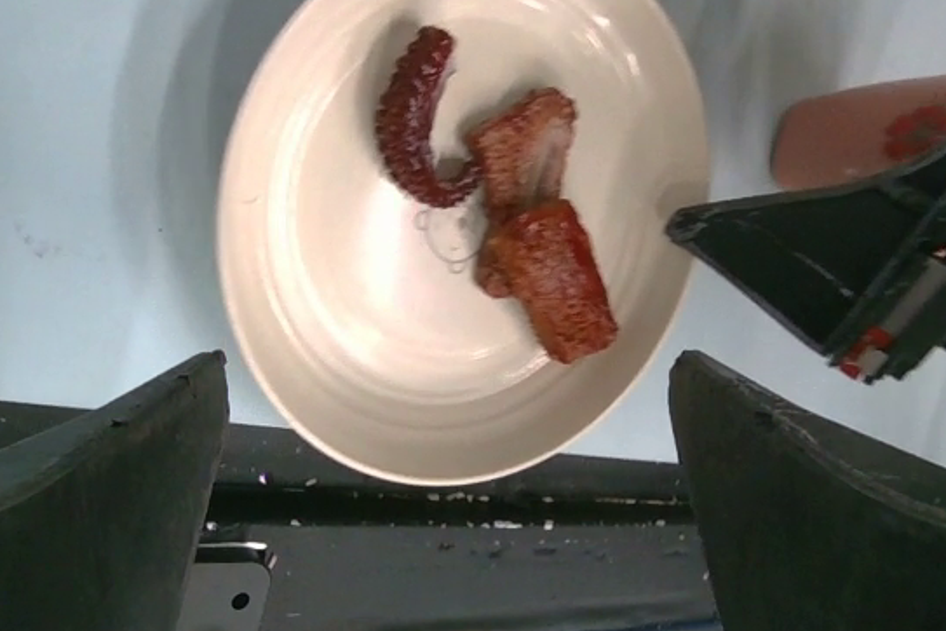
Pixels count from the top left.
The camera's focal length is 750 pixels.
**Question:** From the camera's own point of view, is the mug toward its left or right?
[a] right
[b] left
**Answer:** a

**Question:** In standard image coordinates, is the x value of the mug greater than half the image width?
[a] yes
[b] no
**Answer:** a

